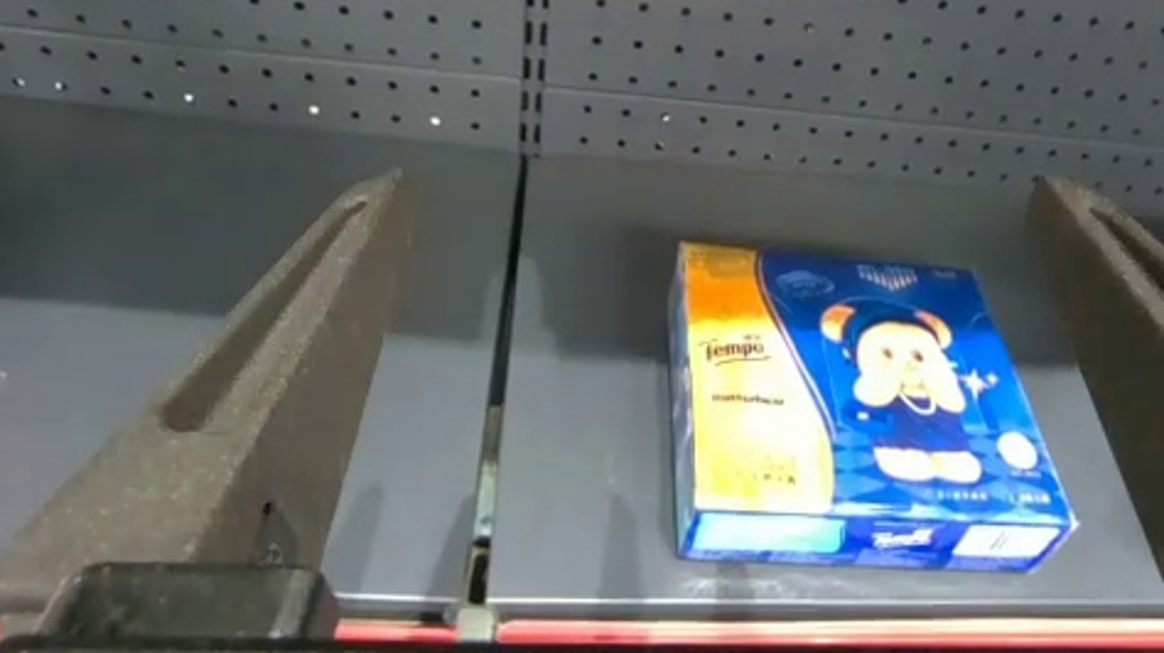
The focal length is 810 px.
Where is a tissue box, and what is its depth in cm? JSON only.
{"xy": [863, 457], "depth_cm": 33.1}
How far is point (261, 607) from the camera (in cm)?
6.3
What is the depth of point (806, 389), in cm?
34.9
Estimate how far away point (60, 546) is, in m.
0.066
